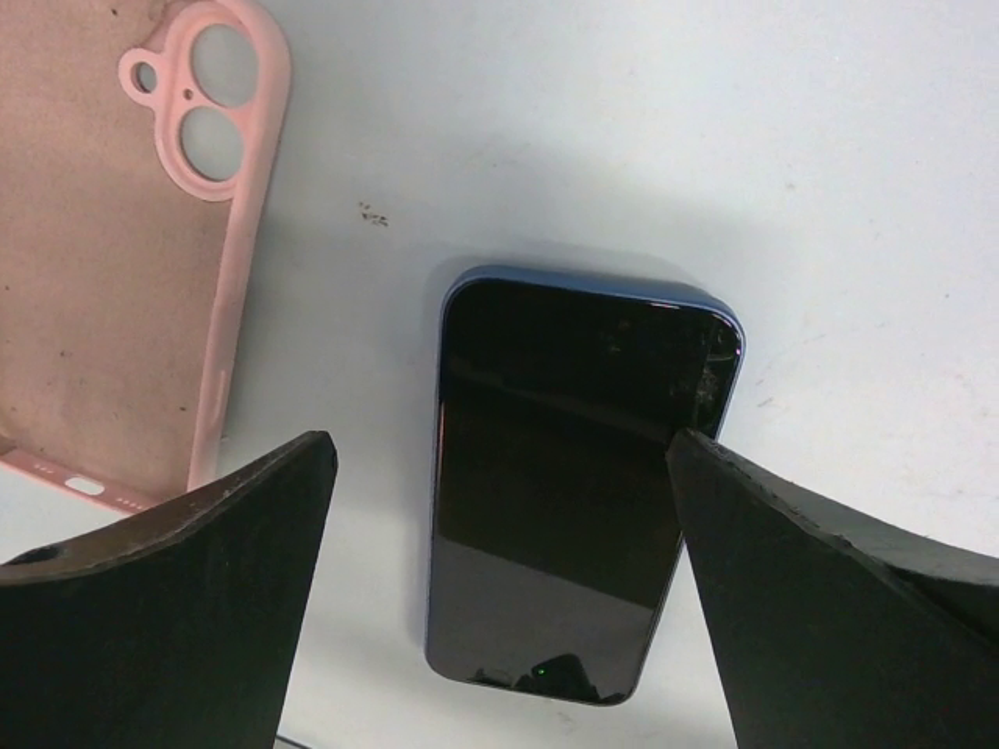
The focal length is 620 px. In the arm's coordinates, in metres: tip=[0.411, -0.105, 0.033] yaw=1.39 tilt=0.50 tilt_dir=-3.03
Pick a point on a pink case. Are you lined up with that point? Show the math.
Pink case: pixel (110, 267)
Spot straight below the gripper: (506, 418)
Error right in the picture ≈ -0.107 m
Error up in the picture ≈ 0.036 m
Picture right, in the arm's axes = (cos(yaw), sin(yaw)) = (cos(1.39), sin(1.39)) = (0.180, 0.984)
Picture up, in the arm's axes = (-sin(yaw), cos(yaw)) = (-0.984, 0.180)
Move = error right × picture right + error up × picture up = -0.107 × (0.180, 0.984) + 0.036 × (-0.984, 0.180) = (-0.055, -0.099) m
Goal = tip + move = (0.411, -0.105) + (-0.055, -0.099) = (0.356, -0.204) m
Distance to move = √((-0.055)² + (-0.099)²) = 0.113 m
Lined up (within 0.02 m)? 0.113 ≥ 0.02, so no
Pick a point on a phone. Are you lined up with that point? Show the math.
Phone: pixel (578, 484)
Spot straight below the gripper: (506, 418)
Error right in the picture ≈ 0.019 m
Error up in the picture ≈ -0.020 m
Picture right, in the arm's axes = (cos(yaw), sin(yaw)) = (cos(1.39), sin(1.39)) = (0.180, 0.984)
Picture up, in the arm's axes = (-sin(yaw), cos(yaw)) = (-0.984, 0.180)
Move = error right × picture right + error up × picture up = 0.019 × (0.180, 0.984) + (-0.020) × (-0.984, 0.180) = (0.023, 0.015) m
Goal = tip + move = (0.411, -0.105) + (0.023, 0.015) = (0.434, -0.090) m
Distance to move = √(0.023² + 0.015²) = 0.027 m
Lined up (within 0.02 m)? 0.027 ≥ 0.02, so no
